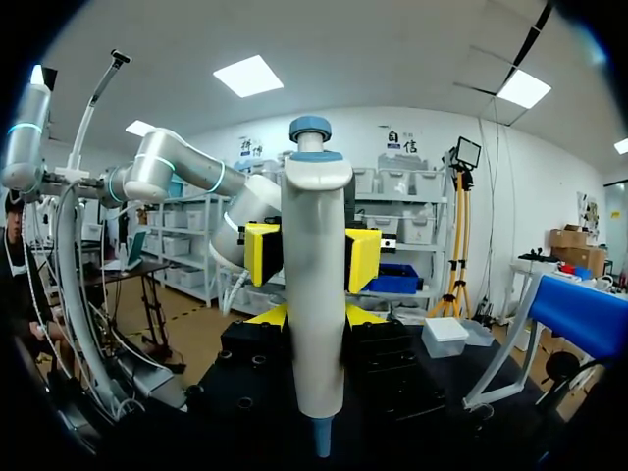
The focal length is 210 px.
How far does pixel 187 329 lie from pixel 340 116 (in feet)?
9.860

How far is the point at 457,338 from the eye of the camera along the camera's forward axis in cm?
38.6

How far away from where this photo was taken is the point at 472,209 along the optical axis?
1.936m

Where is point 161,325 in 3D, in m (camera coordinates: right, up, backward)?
(-1.186, -0.723, -1.103)

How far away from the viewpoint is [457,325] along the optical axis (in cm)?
44.4

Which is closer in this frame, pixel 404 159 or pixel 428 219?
pixel 428 219

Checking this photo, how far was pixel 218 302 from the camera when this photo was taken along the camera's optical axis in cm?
240.1

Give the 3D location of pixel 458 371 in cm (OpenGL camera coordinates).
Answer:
(33.3, -33.6, -31.7)

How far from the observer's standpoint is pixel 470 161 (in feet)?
4.277

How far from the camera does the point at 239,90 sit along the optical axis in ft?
6.204

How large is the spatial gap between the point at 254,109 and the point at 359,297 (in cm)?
273.1

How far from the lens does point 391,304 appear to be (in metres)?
1.966

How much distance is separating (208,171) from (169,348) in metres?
1.535

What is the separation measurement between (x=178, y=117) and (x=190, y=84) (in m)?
0.932

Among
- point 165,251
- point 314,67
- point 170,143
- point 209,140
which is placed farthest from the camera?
point 209,140

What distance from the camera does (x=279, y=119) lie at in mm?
2583

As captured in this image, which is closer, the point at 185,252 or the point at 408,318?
the point at 408,318
